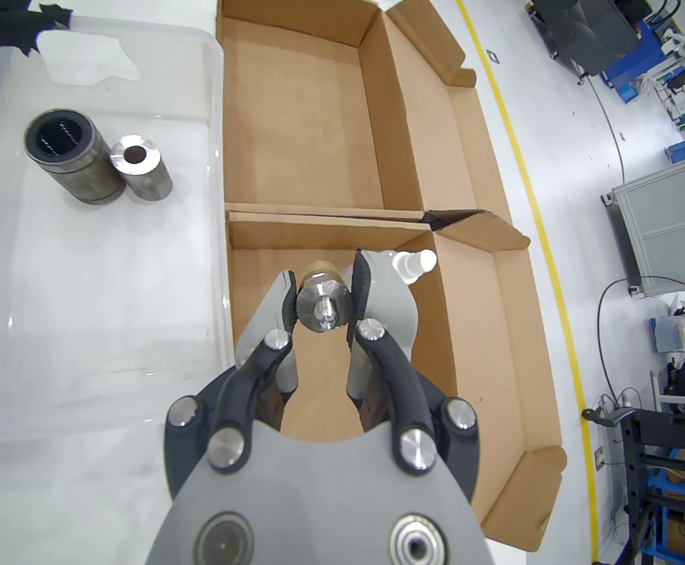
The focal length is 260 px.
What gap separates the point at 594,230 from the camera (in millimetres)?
1924

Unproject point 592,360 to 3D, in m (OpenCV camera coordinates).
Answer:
(1.742, 0.590, 1.573)

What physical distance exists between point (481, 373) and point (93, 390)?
1.299 ft

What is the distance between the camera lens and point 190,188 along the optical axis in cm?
27.4

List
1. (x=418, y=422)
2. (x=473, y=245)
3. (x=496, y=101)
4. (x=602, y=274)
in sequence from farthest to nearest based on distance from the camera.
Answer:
(x=602, y=274)
(x=496, y=101)
(x=473, y=245)
(x=418, y=422)

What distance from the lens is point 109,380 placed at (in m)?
0.219

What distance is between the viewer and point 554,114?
6.823 feet

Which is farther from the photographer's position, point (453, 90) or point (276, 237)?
point (453, 90)

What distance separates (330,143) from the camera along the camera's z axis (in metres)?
0.341

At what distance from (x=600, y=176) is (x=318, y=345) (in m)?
3.402

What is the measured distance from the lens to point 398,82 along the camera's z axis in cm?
31.6

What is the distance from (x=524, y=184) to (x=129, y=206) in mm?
2058

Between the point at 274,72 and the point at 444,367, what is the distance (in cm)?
42.6

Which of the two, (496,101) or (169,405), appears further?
(496,101)

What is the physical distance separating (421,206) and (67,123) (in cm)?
33.3

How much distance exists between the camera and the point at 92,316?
0.224 metres

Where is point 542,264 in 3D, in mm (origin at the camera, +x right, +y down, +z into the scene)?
(1303, -51, 1524)

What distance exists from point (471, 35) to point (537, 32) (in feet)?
5.244

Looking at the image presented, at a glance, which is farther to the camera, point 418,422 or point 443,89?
point 443,89

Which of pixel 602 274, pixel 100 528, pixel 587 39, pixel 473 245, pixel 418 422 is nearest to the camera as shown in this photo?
pixel 418 422

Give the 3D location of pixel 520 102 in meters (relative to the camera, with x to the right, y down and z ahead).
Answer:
(1.454, -1.313, 1.847)

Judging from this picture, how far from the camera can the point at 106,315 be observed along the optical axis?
22.8 cm

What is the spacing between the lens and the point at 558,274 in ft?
5.198
